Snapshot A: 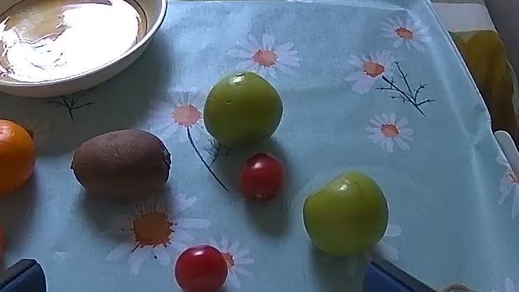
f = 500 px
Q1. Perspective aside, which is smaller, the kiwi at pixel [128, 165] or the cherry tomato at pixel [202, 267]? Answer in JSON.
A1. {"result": "cherry tomato"}

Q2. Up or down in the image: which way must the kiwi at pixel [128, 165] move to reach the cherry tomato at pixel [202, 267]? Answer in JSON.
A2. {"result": "down"}

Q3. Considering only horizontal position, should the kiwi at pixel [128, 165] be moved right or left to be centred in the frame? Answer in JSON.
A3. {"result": "right"}

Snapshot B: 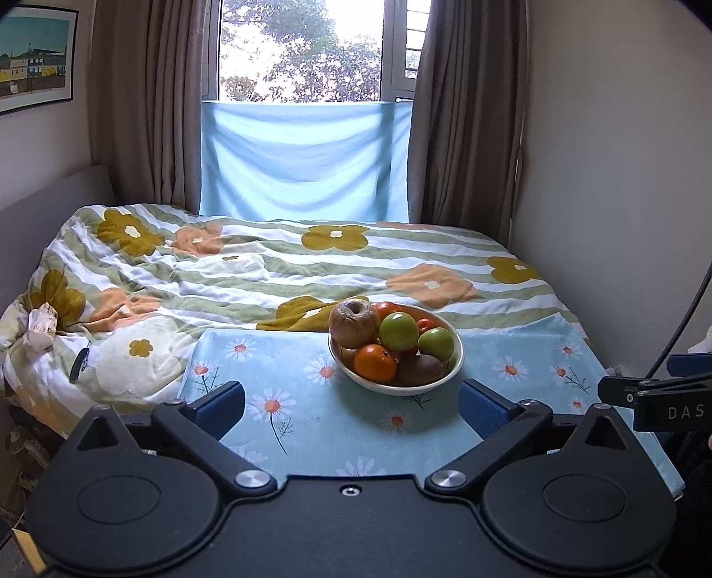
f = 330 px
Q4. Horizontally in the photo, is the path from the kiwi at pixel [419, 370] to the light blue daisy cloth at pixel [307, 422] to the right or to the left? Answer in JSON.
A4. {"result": "left"}

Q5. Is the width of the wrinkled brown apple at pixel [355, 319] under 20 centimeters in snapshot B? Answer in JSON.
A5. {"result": true}

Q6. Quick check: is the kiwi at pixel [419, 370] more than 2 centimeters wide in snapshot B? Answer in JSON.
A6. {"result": true}

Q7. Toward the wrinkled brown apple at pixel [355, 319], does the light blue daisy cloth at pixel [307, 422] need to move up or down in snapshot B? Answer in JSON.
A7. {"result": "up"}

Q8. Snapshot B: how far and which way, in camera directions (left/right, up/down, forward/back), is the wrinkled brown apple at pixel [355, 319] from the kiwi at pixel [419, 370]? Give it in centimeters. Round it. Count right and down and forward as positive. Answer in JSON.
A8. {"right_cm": -8, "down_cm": -7, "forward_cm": 1}

